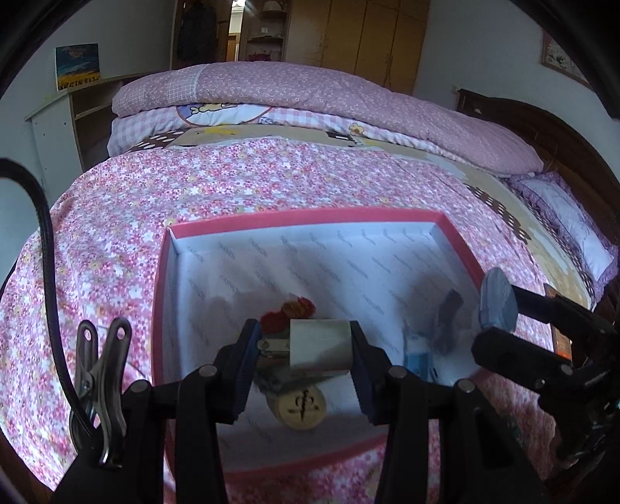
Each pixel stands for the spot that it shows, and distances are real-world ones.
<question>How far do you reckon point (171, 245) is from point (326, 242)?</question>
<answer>about 13.5 centimetres</answer>
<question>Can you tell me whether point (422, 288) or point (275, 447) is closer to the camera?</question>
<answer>point (275, 447)</answer>
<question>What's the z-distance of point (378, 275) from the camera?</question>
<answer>about 20.3 centimetres</answer>
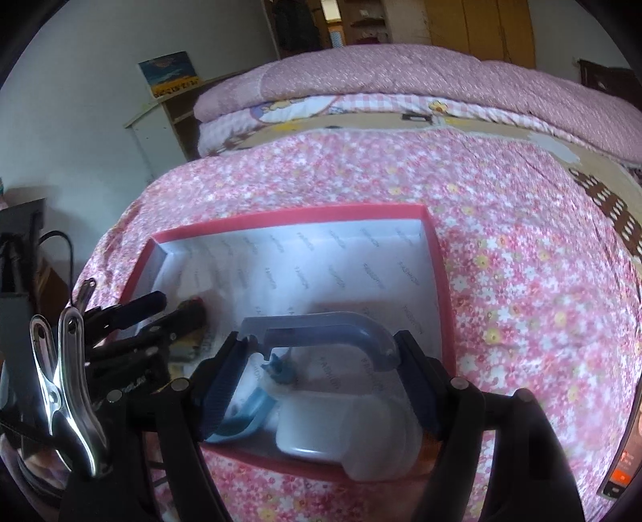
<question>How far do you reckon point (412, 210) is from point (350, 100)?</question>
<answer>about 54.6 centimetres</answer>
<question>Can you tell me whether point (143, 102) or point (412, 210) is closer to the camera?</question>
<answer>point (412, 210)</answer>
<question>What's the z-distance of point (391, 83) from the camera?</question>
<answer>about 46.6 centimetres</answer>
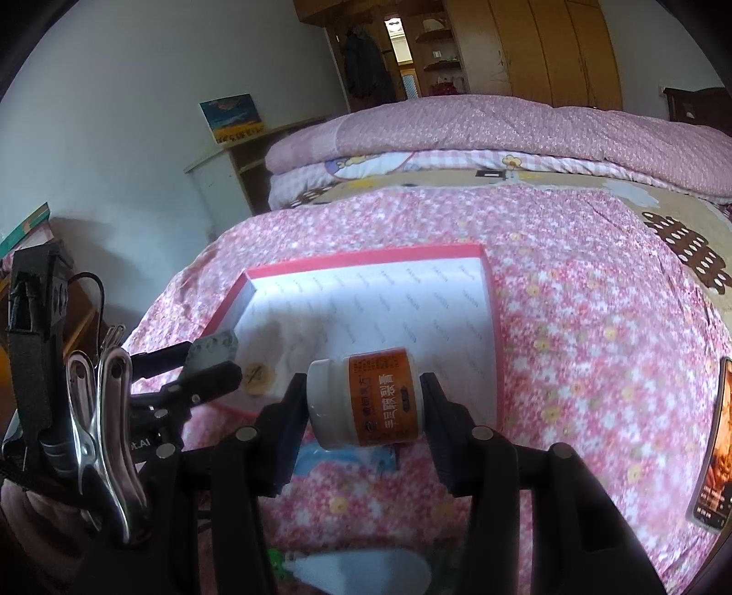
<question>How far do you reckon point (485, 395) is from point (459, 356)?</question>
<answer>about 3.8 centimetres</answer>
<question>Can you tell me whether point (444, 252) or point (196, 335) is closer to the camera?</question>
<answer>point (444, 252)</answer>
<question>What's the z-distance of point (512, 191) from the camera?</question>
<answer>about 42.9 centimetres</answer>
